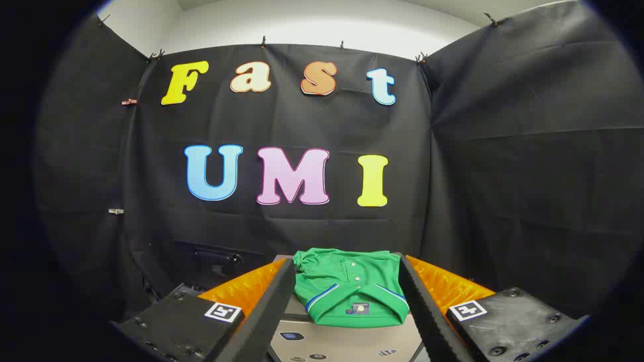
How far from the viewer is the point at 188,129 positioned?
3.363 feet

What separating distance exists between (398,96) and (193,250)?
1392 millimetres

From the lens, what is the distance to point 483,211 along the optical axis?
75.8cm

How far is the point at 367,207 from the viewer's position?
43.84 inches

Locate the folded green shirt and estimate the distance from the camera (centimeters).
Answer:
[351, 290], 35.4 centimeters

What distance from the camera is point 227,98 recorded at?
106.3 cm

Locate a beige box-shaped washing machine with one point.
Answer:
[344, 357]

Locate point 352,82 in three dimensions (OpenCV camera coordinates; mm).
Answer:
(167, -676, 1160)

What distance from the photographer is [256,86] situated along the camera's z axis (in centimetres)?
108.7

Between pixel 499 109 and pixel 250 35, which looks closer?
pixel 499 109

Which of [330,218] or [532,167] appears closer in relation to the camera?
[532,167]

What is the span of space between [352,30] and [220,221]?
1654mm

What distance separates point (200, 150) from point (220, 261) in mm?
704

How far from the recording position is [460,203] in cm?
90.3

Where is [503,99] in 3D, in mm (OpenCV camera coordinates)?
(787, -408, 635)

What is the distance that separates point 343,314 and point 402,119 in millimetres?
1190

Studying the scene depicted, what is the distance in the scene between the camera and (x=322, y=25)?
3.856ft

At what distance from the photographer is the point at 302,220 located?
3.519 feet

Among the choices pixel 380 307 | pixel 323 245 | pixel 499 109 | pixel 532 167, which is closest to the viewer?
pixel 380 307
